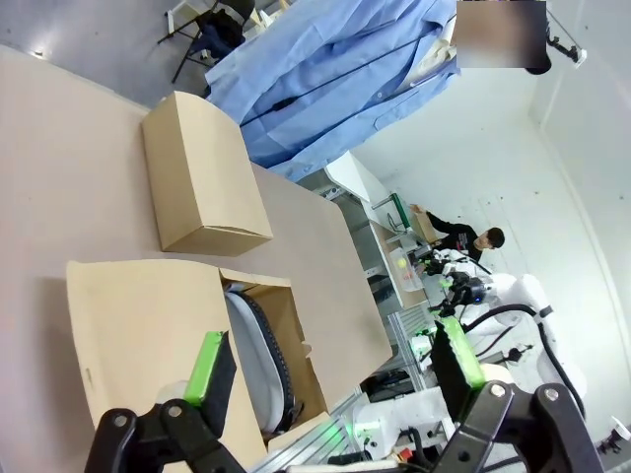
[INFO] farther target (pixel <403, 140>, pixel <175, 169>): pixel <403, 140>
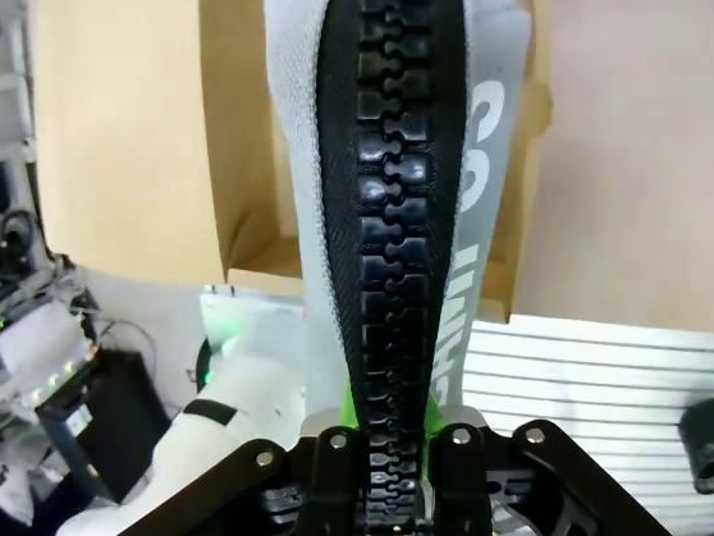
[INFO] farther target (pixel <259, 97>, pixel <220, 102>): pixel <259, 97>
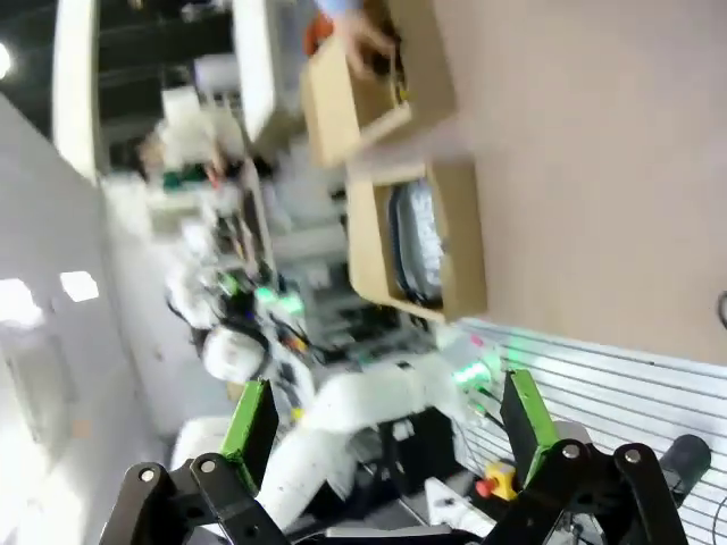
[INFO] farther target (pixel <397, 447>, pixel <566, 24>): pixel <397, 447>
